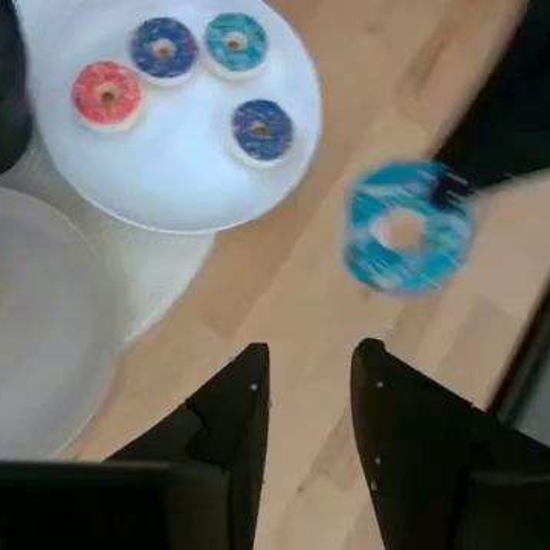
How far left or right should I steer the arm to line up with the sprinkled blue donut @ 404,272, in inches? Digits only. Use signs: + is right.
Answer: +1.7
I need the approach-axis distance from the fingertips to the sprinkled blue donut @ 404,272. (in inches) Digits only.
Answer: 2.6
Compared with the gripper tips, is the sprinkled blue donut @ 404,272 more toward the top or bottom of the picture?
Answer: top
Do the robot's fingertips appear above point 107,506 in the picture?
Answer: yes
